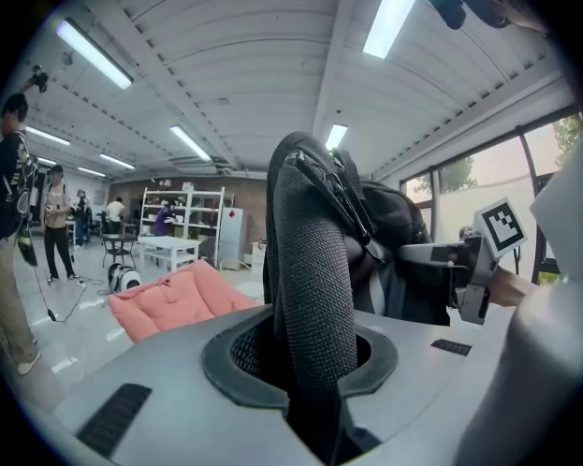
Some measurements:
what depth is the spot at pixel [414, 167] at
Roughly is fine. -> 222 centimeters.
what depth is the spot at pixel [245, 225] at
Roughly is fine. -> 373 centimeters.
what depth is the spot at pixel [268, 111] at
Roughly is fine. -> 180 centimeters.
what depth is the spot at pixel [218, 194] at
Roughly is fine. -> 326 centimeters.
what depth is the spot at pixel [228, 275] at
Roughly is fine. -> 295 centimeters.
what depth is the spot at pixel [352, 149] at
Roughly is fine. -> 254 centimeters.
